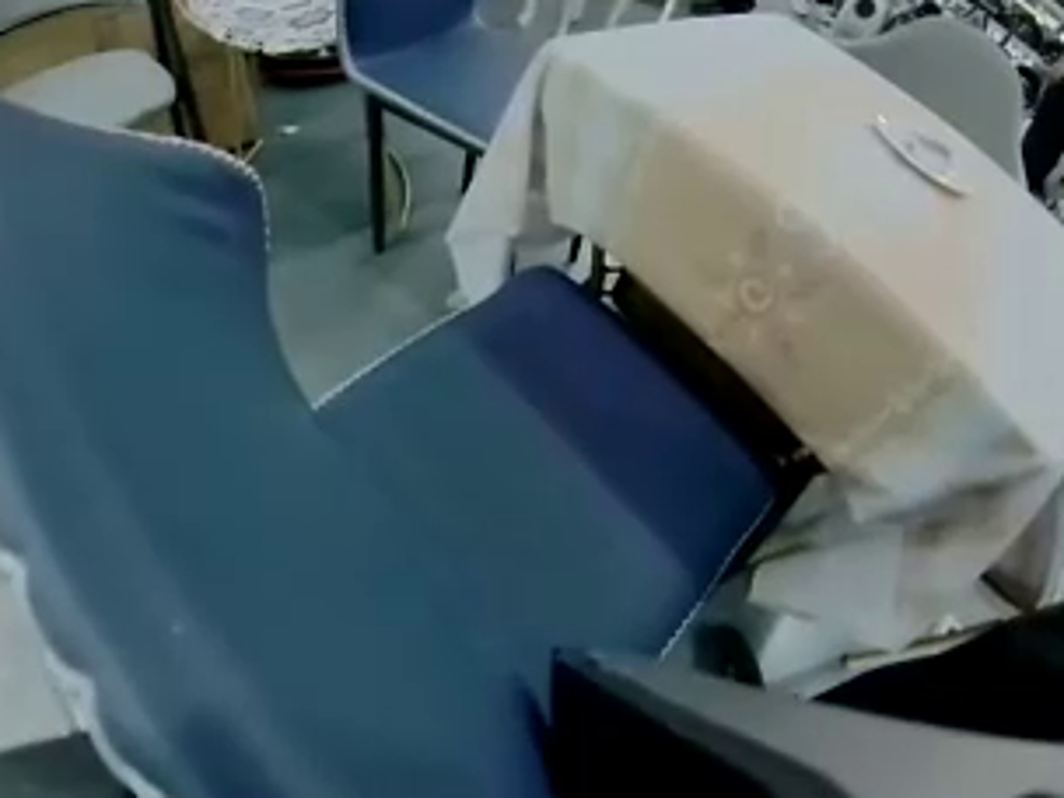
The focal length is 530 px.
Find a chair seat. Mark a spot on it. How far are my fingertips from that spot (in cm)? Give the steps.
Where the fingertips would meet: at (510, 644), depth ≈ 11.0 cm
Chair seat: at (593, 498), depth ≈ 48.4 cm
Forward = object depth - fingertip depth = 48.4 - 11.0 = 37.4 cm
Right of the fingertips ≈ 10.3 cm
Down from the fingertips ≈ 3.8 cm
Total distance = √(forward² + right² + down²) = √(37.4² + 10.3² + 3.8²) = 39.0 cm
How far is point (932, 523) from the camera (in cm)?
40.2
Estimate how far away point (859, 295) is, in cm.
36.5
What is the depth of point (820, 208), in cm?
39.3
